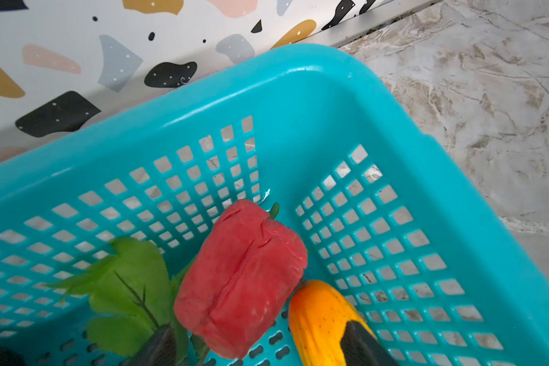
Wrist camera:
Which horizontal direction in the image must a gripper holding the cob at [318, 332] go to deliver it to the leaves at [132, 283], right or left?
Left.
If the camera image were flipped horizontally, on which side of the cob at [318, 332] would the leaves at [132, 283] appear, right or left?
Right.
